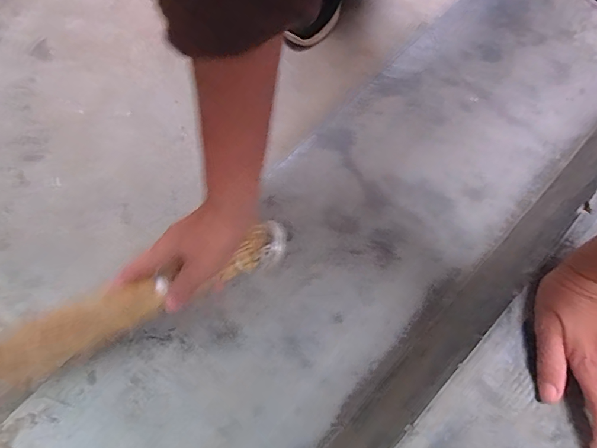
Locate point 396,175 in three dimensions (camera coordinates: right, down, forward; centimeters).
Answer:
(12.5, -6.2, 50.1)

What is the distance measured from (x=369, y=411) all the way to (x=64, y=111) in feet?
2.16

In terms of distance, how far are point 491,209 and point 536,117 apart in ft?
0.50

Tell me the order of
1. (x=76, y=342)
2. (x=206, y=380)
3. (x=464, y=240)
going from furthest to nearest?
1. (x=464, y=240)
2. (x=206, y=380)
3. (x=76, y=342)

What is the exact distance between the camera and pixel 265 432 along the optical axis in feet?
1.38

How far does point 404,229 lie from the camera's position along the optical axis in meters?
0.48

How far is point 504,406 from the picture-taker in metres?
0.33

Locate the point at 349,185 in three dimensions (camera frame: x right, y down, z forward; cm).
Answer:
(6.5, -4.9, 49.9)

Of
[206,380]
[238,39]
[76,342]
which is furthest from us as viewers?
[206,380]

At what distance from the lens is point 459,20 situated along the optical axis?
0.58 metres

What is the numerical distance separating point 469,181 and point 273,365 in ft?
1.10

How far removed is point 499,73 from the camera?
0.56 meters

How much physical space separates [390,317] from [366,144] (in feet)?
0.73

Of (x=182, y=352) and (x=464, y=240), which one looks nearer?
(x=182, y=352)

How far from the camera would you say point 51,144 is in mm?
646

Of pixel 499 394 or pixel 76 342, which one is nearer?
pixel 499 394

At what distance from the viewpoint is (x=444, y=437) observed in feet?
1.04

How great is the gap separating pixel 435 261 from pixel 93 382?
0.41 metres

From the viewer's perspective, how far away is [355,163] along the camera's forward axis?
508mm

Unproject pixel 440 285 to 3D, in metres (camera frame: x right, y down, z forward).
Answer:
(0.171, 0.074, 0.471)

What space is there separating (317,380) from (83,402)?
0.26 metres

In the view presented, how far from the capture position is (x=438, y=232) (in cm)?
48.7

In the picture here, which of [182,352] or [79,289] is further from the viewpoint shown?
[79,289]
